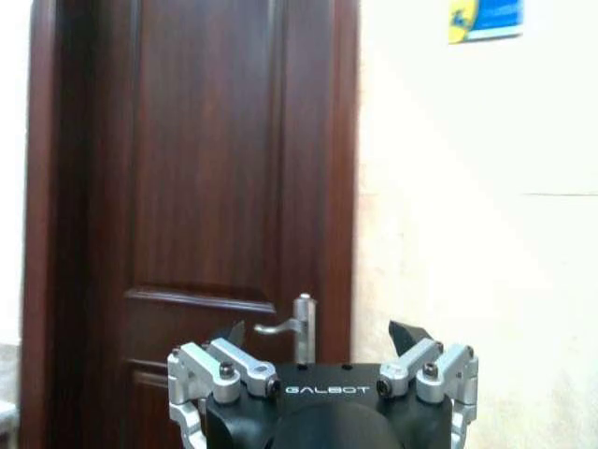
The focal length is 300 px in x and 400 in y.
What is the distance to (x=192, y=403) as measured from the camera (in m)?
0.154

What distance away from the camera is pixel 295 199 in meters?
0.712

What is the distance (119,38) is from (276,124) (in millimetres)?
522

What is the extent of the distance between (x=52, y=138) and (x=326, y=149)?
27.06 inches

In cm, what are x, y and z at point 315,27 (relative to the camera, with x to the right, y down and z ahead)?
(2.7, -34.5, 70.4)

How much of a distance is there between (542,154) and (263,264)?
0.563m

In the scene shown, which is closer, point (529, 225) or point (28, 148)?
point (529, 225)

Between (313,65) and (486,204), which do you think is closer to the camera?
(486,204)

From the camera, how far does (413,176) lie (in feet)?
1.834

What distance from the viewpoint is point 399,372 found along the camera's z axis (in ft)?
0.457

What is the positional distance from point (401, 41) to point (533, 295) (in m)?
0.405

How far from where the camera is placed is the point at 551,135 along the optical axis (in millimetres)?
504

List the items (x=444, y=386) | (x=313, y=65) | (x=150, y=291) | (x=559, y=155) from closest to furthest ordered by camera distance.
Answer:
(x=444, y=386), (x=559, y=155), (x=313, y=65), (x=150, y=291)

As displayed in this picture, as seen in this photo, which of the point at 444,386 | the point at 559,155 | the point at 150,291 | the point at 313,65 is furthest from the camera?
the point at 150,291

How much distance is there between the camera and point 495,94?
1.736ft

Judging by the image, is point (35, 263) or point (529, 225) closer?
point (529, 225)

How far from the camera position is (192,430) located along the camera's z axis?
150mm

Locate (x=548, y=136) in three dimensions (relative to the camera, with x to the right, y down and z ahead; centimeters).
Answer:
(40.5, -11.3, 50.6)

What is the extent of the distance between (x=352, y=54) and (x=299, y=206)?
266 mm

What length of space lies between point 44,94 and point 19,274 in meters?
0.367

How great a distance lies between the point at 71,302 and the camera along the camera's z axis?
79.0cm

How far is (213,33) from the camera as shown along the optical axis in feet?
2.578

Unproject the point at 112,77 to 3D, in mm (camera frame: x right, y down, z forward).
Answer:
(-543, -318, 861)
